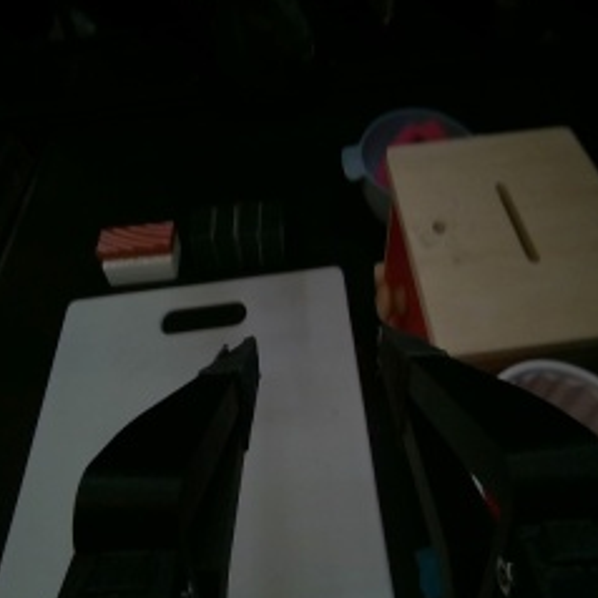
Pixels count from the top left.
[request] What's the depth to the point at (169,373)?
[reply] Approximately 32.4cm
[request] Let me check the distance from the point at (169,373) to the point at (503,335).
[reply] Approximately 24.8cm
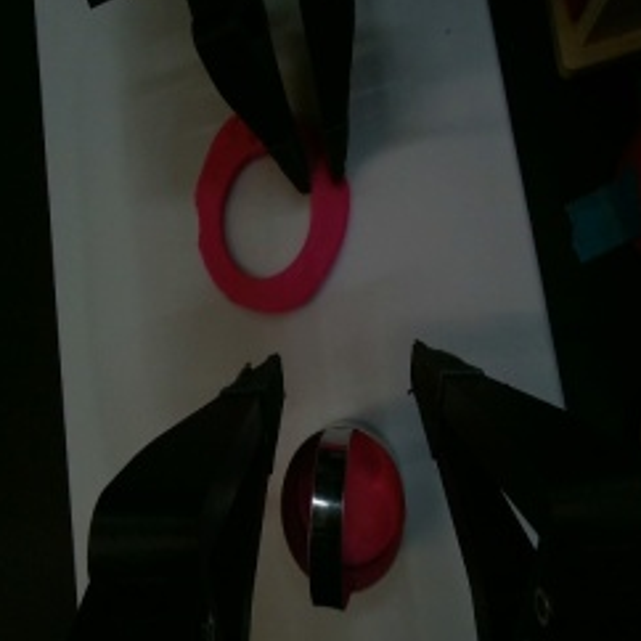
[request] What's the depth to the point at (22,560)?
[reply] Approximately 22.4cm
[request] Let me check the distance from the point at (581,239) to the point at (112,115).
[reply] Approximately 25.0cm
